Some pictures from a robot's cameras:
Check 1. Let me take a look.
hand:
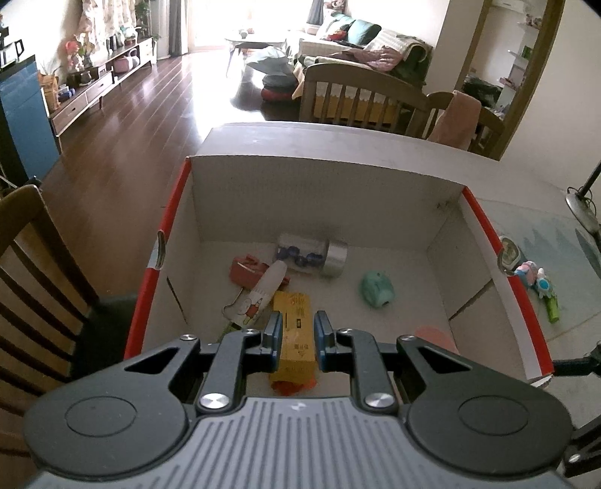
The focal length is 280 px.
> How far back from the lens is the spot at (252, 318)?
0.211 m
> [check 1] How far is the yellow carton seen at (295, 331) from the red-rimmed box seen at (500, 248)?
0.194 m
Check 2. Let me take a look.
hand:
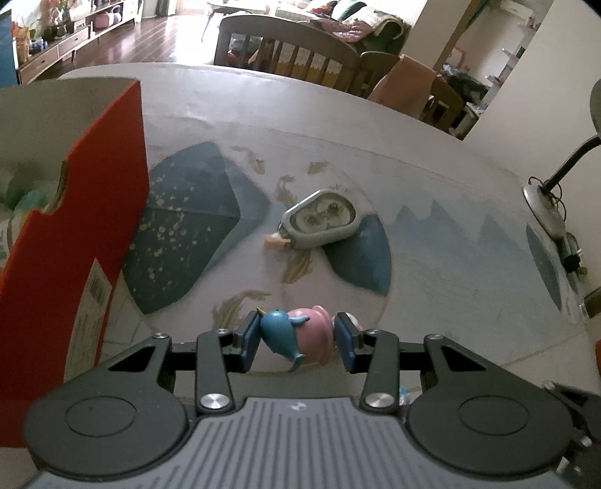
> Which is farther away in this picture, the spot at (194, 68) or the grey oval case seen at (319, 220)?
The spot at (194, 68)
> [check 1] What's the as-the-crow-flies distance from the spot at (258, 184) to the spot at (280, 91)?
2.289 m
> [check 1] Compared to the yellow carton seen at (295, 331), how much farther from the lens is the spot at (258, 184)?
0.045 m
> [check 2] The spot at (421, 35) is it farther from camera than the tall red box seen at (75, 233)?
Yes
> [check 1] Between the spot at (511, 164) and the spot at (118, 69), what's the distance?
3.773 m
